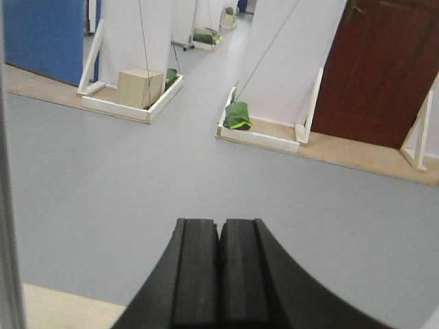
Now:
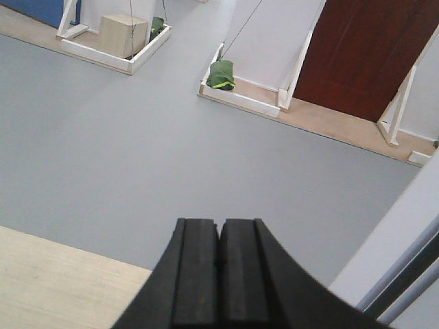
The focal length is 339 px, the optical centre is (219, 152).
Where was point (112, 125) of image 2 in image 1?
[135, 173]
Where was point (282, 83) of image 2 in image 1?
[298, 119]
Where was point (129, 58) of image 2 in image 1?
[147, 108]
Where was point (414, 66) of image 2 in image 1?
[431, 91]
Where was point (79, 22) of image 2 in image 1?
[97, 79]
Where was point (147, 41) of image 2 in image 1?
[163, 91]
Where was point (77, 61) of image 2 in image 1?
[97, 115]
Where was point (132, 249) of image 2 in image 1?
hidden
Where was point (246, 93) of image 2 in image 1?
[263, 131]
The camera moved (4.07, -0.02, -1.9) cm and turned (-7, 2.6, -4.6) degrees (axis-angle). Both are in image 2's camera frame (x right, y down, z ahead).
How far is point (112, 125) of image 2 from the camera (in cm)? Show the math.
Same point in image 1: (135, 173)
Lens distortion: small
Without the rotation = (135, 173) rotated by (7, -2.6, 4.6) degrees = (119, 124)
Parallax in x = 119 - 112 = 7 px, too small to triangulate
Estimated depth ≈ 193.9 cm
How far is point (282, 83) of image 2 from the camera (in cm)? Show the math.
Same point in image 1: (298, 119)
Lens distortion: small
Without the rotation = (298, 119) rotated by (7, -2.6, 4.6) degrees = (287, 83)
Parallax in x = 287 - 282 = 5 px, too small to triangulate
Estimated depth ≈ 299.6 cm
